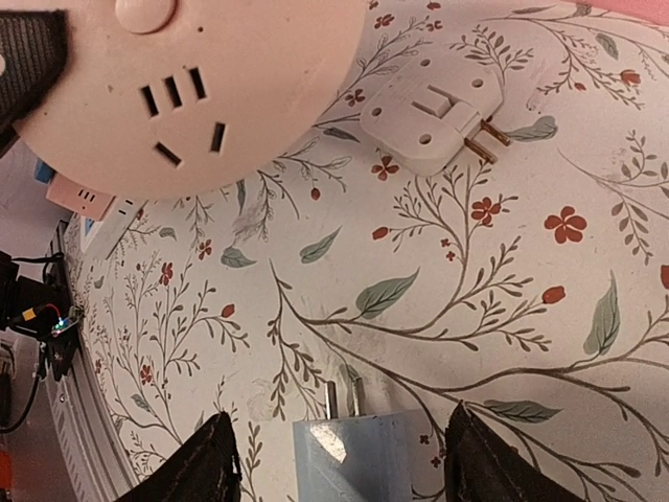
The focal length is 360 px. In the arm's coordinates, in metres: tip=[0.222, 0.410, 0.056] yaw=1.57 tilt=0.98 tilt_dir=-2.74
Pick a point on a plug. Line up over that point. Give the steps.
Plug: pixel (365, 460)
Where the gripper would land: (373, 425)
Offset right in the image: about -0.004 m
Offset up in the image: about -0.012 m
Image right, in the arm's axes = (cos(yaw), sin(yaw)) = (cos(1.57), sin(1.57)) = (0.001, 1.000)
Image up, in the arm's axes = (-sin(yaw), cos(yaw)) = (-1.000, 0.001)
Move = offset right * image right + offset up * image up = -0.004 * (0.001, 1.000) + (-0.012) * (-1.000, 0.001) = (0.012, -0.004) m
New position = tip + move = (0.222, 0.410) + (0.012, -0.004) = (0.234, 0.406) m
Distance to move = sqrt(0.012^2 + (-0.004)^2) = 0.013 m
Lined up before the move (within 0.02 m)? 0.013 < 0.02, so yes
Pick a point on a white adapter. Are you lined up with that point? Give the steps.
White adapter: pixel (428, 111)
Where the gripper would land: (373, 425)
Offset right in the image: about 0.034 m
Offset up in the image: about 0.133 m
Image right, in the arm's axes = (cos(yaw), sin(yaw)) = (cos(1.57), sin(1.57)) = (0.001, 1.000)
Image up, in the arm's axes = (-sin(yaw), cos(yaw)) = (-1.000, 0.001)
Move = offset right * image right + offset up * image up = 0.034 * (0.001, 1.000) + 0.133 * (-1.000, 0.001) = (-0.133, 0.034) m
New position = tip + move = (0.222, 0.410) + (-0.133, 0.034) = (0.089, 0.444) m
Distance to move = sqrt((-0.133)^2 + 0.034^2) = 0.137 m
Lined up (within 0.02 m)? 0.137 >= 0.02, so no
